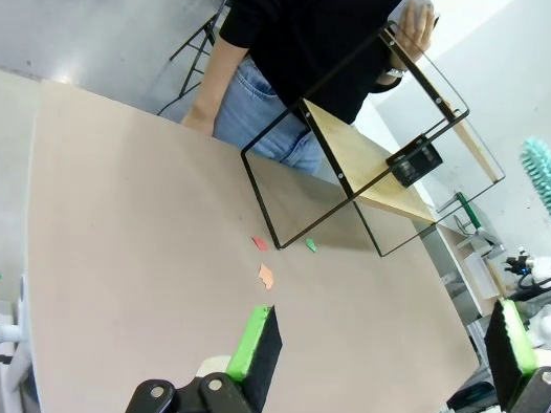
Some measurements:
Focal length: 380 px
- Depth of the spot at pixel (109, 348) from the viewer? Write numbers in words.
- twelve inches
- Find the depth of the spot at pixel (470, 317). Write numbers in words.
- seventy inches
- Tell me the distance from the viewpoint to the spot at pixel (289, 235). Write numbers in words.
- twenty-six inches
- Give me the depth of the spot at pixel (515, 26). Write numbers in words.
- eighty inches
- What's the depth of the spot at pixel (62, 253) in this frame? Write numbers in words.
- thirteen inches
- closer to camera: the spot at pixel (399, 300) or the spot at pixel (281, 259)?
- the spot at pixel (281, 259)
